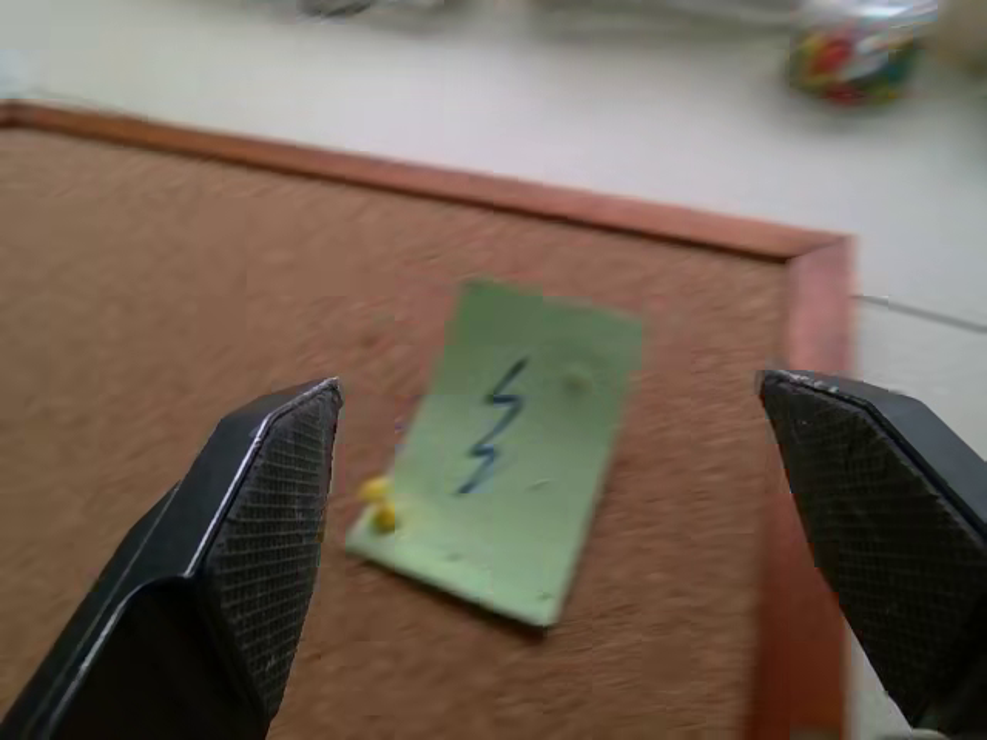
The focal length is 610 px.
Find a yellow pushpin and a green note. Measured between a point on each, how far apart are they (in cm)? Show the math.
Yellow pushpin: at (375, 492), depth ≈ 14.8 cm
Green note: at (501, 458), depth ≈ 15.4 cm
Difference in the image plane ≈ 3.2 cm
Depth difference = 15.4 − 14.8 = 0.6 cm
Distance = √(difference in the image plane² + depth difference²) = √(3.2² + 0.6²) = 3.3 cm
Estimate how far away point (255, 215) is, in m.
0.237
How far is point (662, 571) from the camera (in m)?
0.136
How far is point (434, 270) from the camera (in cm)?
20.9
